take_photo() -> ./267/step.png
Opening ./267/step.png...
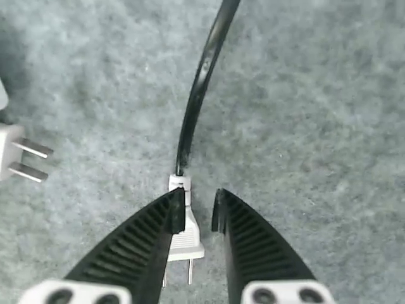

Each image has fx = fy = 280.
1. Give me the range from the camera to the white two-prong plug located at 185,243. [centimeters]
Roughly 12.7 cm
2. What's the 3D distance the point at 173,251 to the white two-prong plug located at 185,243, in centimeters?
Roughly 0.6 cm
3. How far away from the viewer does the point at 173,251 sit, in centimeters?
Roughly 12.6 cm
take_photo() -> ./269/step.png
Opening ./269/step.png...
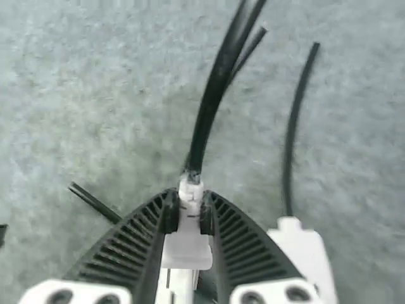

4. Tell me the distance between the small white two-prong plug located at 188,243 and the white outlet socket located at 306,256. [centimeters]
Roughly 6.1 cm
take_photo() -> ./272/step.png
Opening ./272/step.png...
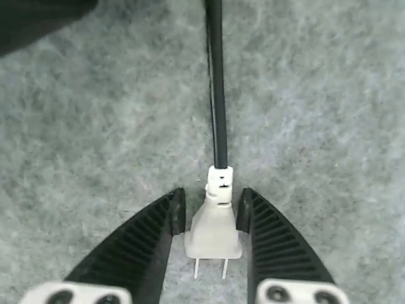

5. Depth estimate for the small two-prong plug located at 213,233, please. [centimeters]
Roughly 11.7 cm
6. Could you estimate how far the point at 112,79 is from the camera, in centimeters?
Roughly 10.1 cm
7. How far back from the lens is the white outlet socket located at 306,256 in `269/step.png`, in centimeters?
Roughly 14.1 cm
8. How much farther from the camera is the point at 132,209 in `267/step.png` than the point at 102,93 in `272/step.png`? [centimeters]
3.5 cm
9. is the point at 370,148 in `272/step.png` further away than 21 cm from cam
No
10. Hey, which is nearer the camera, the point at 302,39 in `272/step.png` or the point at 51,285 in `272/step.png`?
The point at 51,285 in `272/step.png`
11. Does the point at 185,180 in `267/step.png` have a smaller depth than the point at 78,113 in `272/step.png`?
No
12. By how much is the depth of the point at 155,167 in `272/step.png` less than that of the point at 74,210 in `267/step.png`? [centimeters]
2.4 cm
